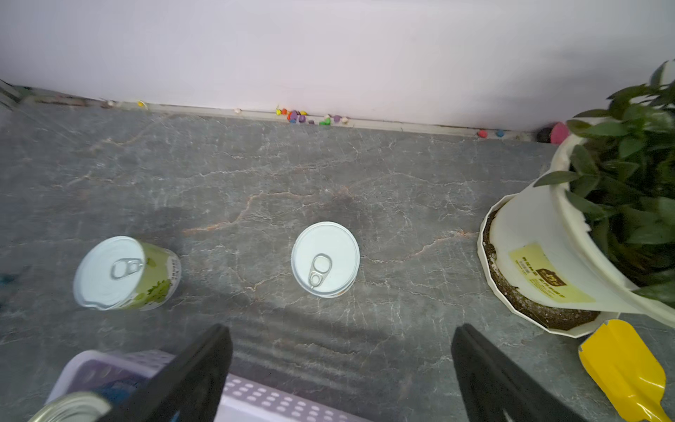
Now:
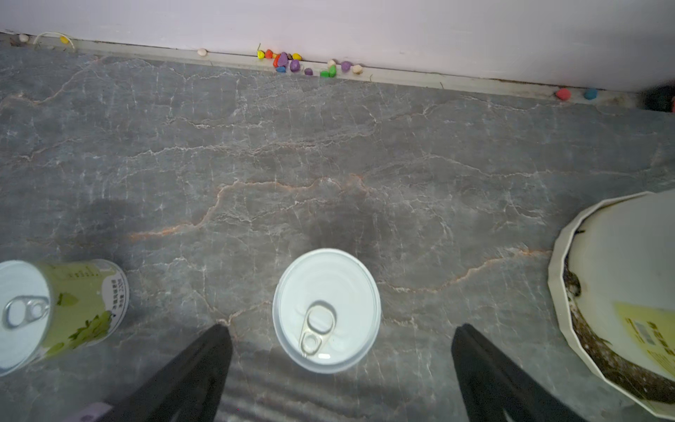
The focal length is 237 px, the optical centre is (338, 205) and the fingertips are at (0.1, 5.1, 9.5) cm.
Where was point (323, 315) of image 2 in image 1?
[323, 262]
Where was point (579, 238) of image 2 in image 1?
[494, 221]
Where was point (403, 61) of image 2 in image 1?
[375, 114]
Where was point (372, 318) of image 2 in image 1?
[354, 262]
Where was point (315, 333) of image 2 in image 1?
[318, 273]
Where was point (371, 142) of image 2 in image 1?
[354, 165]
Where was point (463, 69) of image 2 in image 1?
[415, 119]
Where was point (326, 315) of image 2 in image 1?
[325, 262]
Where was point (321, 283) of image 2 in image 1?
[322, 243]
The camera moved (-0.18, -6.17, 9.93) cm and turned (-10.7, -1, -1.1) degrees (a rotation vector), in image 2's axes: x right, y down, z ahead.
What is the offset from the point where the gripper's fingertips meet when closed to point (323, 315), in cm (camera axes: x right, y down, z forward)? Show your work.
Same point in image 1: (323, 262)
Lens distortion: small
Corrected for the turn = (323, 262) rotated by (10.7, 1, 1.1) degrees = (327, 216)
Parallax in y = 216 - 315 = -99 px
Pixels from centre = 216 - 205 = 11 px
Depth = (focal length * move down - pixels from centre * move ahead) / parallax = (237 * (-6.17) - 11 * 9.93) / (-99) = (-1462.29 - 109.23) / (-99) = -1571.52 / (-99) = 15.9 cm
Right of the camera: about -1.0 cm
Down from the camera: about 6.9 cm
From the fingertips = (right, down, depth) - fingertips = (-1.0, 6.9, 15.9) - (0.1, 5.1, 9.5) = (-1.1, 1.8, 6.4) cm
Between the fingers? no
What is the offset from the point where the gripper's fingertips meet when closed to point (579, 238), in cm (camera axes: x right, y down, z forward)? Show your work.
Same point in image 1: (494, 221)
Lens distortion: small
Corrected for the turn = (494, 221) rotated by (10.7, 1, 1.1) degrees = (501, 180)
Parallax in x = 501 - 579 = -78 px
Pixels from centre = 501 - 338 = 163 px
Depth = (focal length * move right - pixels from centre * move ahead) / parallax = (237 * (-0.18) - 163 * 9.93) / (-78) = (-42.66 - 1618.59) / (-78) = -1661.25 / (-78) = 21.3 cm
Right of the camera: about 21.6 cm
Down from the camera: about 2.8 cm
From the fingertips = (right, down, depth) - fingertips = (21.6, 2.8, 21.3) - (0.1, 5.1, 9.5) = (21.5, -2.3, 11.8) cm
Between the fingers? no
